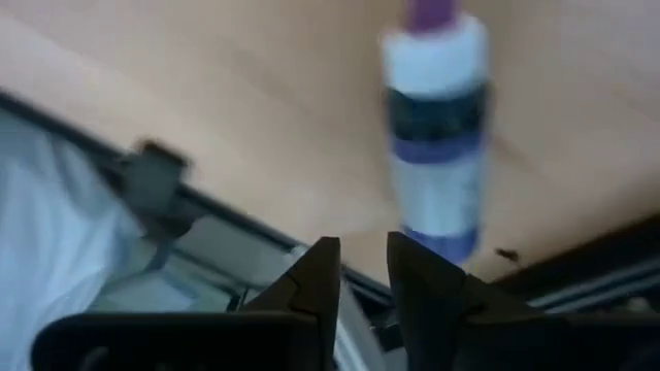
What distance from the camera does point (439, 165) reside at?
10.7 centimetres

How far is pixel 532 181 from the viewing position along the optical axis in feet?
0.467

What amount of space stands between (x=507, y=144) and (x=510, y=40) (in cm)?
4.2

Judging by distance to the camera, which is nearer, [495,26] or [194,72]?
[495,26]

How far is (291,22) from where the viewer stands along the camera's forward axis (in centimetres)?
11.5

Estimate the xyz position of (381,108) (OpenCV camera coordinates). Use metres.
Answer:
(0.020, -0.031, 0.132)

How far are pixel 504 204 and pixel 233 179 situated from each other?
135mm

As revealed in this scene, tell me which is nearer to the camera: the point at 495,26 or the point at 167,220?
the point at 495,26

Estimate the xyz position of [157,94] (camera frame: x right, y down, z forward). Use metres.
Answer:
(-0.077, -0.042, 0.147)

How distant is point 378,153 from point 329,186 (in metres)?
0.033

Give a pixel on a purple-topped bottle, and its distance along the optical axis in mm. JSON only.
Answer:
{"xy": [437, 123], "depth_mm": 98}

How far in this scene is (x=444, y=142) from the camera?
102mm

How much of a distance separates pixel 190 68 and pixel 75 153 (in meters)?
0.101

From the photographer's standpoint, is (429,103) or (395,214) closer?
(429,103)

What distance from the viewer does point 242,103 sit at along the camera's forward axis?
14.2cm

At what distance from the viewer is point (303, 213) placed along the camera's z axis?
0.611ft

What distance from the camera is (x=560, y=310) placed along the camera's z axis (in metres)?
0.169

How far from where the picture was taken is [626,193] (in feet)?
0.451
